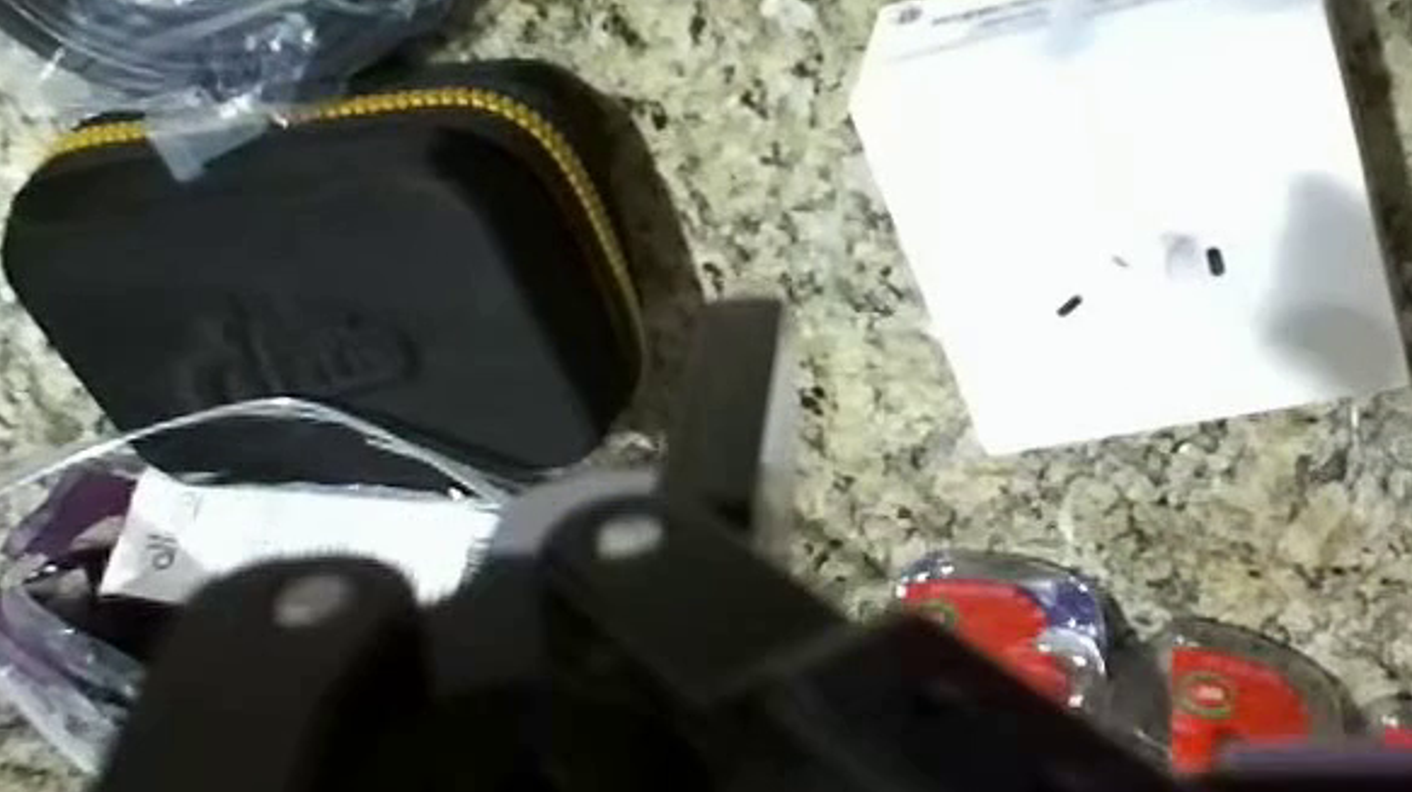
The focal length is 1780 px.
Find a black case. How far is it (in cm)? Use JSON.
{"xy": [374, 272], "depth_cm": 39.6}
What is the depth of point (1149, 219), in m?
0.375
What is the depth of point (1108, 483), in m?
0.479
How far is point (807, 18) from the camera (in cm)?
41.2
